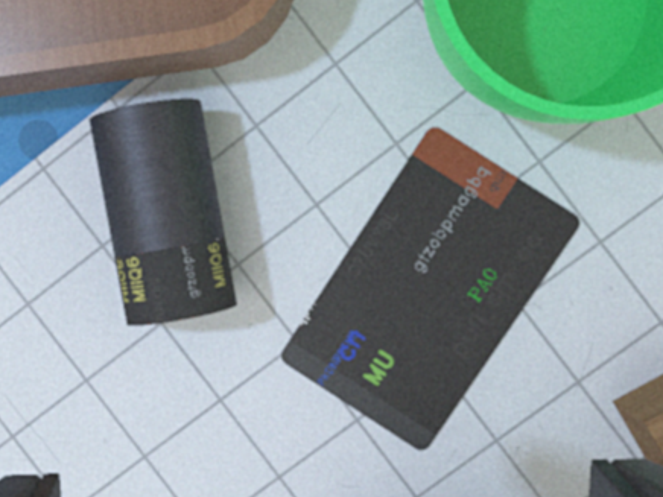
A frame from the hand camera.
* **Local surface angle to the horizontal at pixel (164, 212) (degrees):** 11
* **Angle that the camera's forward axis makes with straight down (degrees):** 3
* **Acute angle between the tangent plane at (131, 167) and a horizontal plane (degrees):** 14
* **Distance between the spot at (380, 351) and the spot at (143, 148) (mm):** 96
